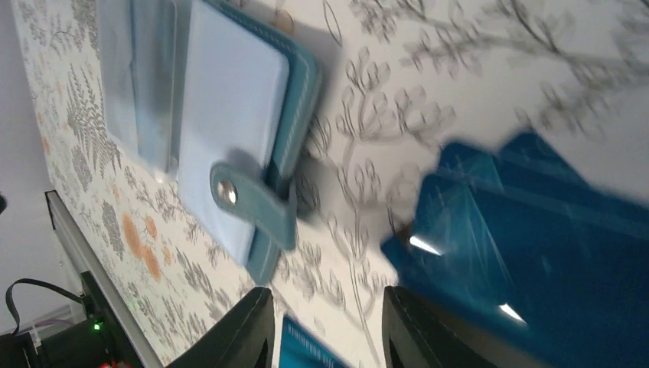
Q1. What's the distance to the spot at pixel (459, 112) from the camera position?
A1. 8 cm

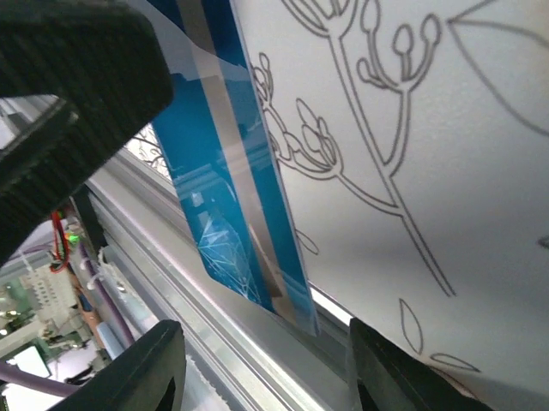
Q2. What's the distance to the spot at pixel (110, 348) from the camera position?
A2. 51 cm

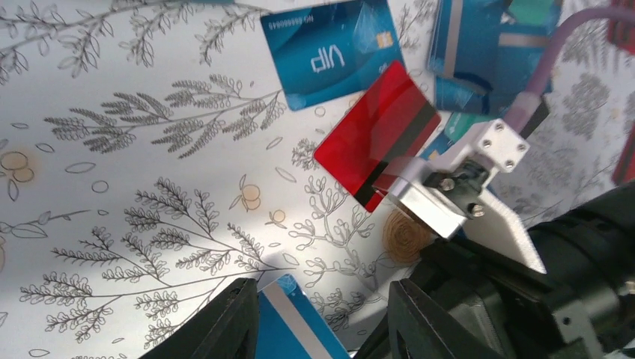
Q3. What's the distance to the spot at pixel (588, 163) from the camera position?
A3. 29 cm

